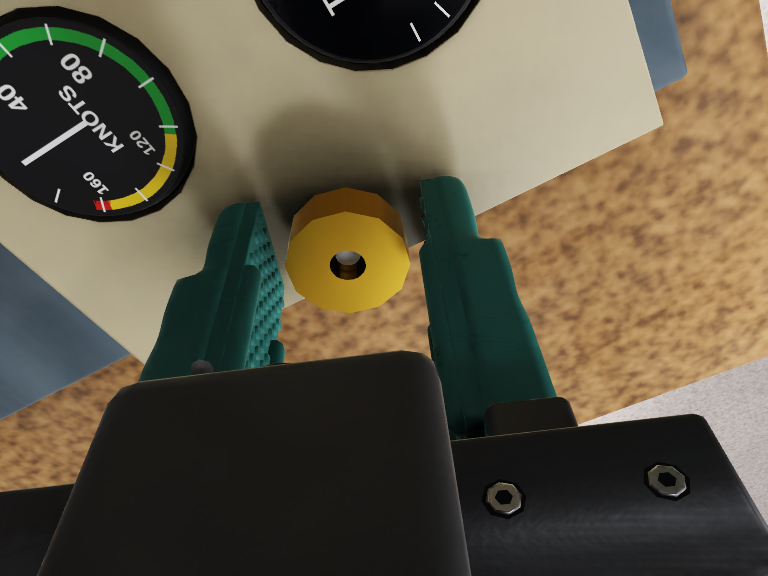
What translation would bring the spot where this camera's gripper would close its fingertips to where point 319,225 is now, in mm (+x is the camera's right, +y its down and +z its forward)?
(-6, -1, -19)

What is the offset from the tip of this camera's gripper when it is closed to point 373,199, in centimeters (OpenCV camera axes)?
(0.7, -0.8, -1.3)

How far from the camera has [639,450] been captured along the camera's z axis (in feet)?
0.229

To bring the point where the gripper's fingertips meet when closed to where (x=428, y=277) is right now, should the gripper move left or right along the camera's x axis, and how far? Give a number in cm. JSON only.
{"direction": "right", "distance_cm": 1.8}

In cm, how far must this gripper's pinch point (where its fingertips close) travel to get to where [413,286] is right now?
8.1

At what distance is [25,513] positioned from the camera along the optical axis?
0.074 meters

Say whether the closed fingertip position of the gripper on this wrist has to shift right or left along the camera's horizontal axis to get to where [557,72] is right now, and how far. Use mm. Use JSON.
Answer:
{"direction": "right", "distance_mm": 48}

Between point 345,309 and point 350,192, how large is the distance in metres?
0.030

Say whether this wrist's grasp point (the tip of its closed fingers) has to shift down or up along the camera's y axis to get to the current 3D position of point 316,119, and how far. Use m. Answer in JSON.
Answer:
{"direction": "up", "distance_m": 0.026}

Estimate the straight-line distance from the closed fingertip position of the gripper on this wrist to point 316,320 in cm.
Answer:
9.1

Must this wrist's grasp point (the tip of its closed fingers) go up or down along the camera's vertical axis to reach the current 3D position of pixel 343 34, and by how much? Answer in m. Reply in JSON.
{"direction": "up", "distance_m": 0.040}

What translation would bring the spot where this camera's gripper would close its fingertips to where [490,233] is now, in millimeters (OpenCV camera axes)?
(48, -6, 63)

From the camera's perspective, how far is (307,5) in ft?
0.408

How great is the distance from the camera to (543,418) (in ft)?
0.279

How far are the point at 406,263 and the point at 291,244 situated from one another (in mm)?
28

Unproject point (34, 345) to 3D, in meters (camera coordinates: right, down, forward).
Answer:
(-0.134, 0.022, 0.233)

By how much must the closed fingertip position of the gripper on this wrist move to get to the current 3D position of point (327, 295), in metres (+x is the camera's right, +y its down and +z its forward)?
(-0.005, 0.015, -0.006)

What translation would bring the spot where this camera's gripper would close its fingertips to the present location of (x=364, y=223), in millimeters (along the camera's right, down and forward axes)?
(5, -1, -19)

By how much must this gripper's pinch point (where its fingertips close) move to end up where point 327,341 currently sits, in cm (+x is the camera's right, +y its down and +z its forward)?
(-1.4, 3.5, 9.3)

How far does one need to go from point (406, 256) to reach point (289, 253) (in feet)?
0.091
